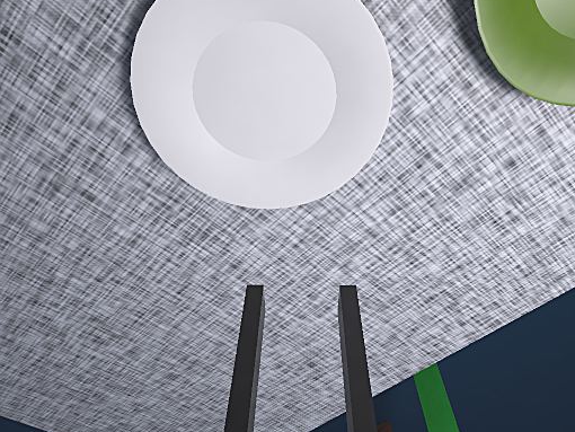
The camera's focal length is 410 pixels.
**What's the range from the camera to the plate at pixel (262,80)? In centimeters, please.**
33.9 cm

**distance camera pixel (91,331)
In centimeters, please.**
53.4 cm

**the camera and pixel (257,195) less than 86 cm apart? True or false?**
true

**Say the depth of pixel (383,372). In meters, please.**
0.591 m

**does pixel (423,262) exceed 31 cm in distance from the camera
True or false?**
true

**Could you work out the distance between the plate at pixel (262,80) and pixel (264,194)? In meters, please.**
0.107 m

